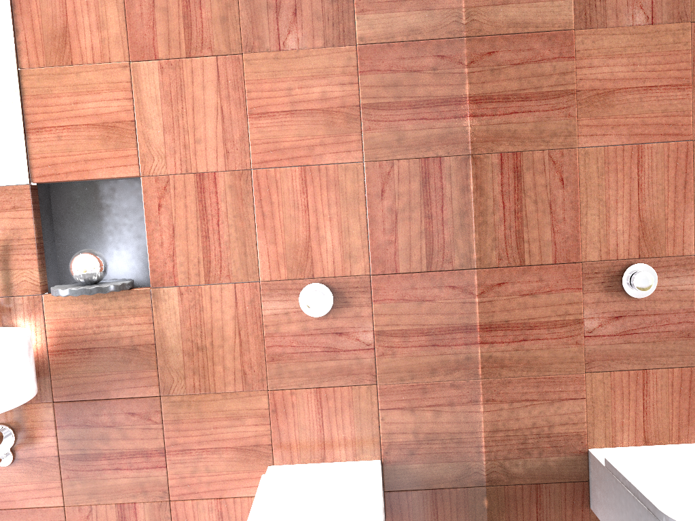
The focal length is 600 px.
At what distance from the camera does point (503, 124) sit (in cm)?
127

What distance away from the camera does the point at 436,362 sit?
1.72m

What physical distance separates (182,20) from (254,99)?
29cm

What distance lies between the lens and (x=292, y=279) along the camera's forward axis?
67.4 inches

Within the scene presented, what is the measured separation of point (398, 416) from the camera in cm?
173

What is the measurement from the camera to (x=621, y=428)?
767 mm

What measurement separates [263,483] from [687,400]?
4.00 feet

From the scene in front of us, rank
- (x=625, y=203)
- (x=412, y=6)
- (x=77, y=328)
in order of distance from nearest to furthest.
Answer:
(x=625, y=203) → (x=412, y=6) → (x=77, y=328)

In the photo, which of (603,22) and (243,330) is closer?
(603,22)

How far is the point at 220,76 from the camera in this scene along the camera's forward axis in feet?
5.48

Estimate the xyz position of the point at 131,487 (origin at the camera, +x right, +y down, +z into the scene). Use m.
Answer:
(-0.64, 0.67, 1.78)

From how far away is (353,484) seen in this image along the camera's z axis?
155cm

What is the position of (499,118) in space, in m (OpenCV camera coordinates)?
(0.33, -0.31, 1.31)

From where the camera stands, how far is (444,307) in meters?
1.70

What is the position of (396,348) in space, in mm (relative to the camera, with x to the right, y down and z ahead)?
(140, 250, 1714)

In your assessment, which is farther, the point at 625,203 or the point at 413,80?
the point at 413,80

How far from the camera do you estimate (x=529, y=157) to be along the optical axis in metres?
1.10

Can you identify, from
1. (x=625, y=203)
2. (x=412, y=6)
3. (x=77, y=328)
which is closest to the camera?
(x=625, y=203)

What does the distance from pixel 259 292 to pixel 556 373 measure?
0.93 m

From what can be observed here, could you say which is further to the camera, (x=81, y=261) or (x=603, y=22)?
(x=81, y=261)

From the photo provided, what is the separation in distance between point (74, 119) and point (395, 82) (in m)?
0.90

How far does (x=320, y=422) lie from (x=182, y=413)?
0.40 metres

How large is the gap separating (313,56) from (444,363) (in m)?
0.94
